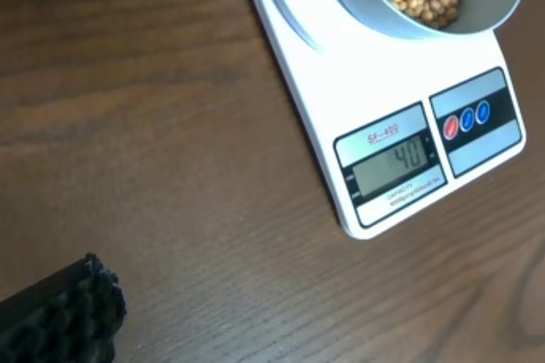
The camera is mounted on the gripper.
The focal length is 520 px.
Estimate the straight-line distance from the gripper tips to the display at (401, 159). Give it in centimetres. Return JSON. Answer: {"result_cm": 22.0}
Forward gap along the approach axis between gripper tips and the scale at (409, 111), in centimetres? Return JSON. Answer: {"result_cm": 21.4}
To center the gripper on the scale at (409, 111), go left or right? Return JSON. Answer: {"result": "right"}
